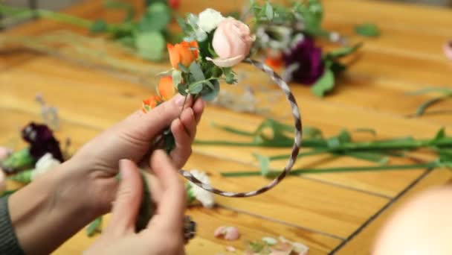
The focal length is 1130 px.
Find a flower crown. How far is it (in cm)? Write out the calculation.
Location: (208, 73)
Opposite edges: (190, 15), (259, 192)
Size in the image = √((259 - 190)² + (192 - 15)²) = 190 px
Real size ≈ 17.5 cm
Distance = focal length · real size / size in the image = 1130 · 17.5 / 190 = 104.1 cm
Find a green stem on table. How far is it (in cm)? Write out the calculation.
Location: (334, 170)
Opposite edges: (222, 174), (438, 165)
Size in the image = √((438 - 222)² + (174 - 165)²) = 216 px
Real size ≈ 26.4 cm
Distance = focal length · real size / size in the image = 1130 · 26.4 / 216 = 138.1 cm
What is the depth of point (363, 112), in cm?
160.6
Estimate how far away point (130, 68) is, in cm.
178.4
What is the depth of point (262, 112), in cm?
159.0
